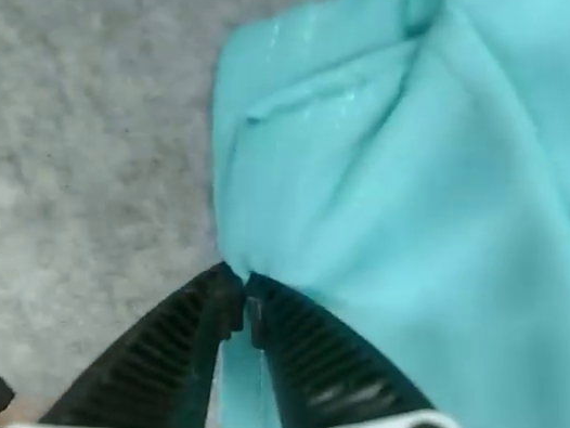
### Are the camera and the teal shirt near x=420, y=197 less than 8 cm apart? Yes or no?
No

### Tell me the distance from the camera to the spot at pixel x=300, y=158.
10.5 cm

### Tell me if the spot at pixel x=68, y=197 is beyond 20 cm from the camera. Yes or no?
No

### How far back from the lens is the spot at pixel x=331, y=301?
12.2 cm

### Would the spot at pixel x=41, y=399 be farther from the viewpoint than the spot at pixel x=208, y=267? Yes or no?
Yes

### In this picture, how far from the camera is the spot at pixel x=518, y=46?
9.2 cm

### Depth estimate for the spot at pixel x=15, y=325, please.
13.4 cm

